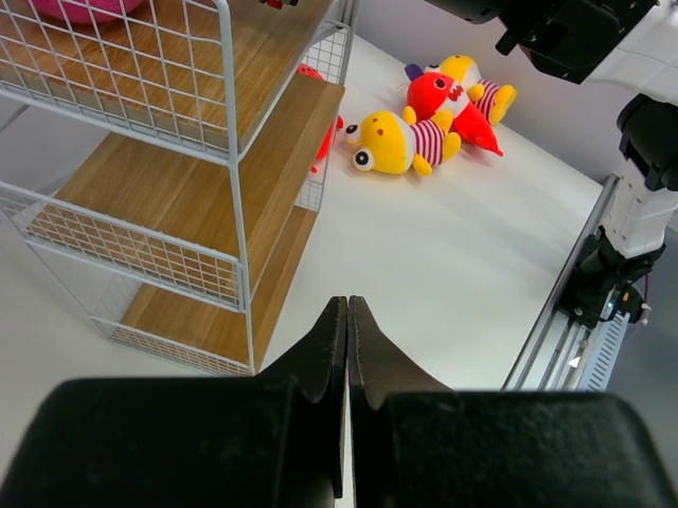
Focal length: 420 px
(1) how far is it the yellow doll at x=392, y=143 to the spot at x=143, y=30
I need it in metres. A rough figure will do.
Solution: Approximately 0.54 m.
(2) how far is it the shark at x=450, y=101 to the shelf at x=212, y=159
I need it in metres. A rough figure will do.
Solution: Approximately 0.69 m.
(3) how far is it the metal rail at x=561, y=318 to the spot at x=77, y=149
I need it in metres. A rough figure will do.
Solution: Approximately 0.83 m.
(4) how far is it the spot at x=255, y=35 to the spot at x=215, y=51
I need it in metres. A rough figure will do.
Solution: Approximately 0.03 m.
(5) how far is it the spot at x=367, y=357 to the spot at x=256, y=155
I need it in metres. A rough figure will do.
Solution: Approximately 0.35 m.
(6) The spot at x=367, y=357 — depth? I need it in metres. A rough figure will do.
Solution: Approximately 0.09 m.
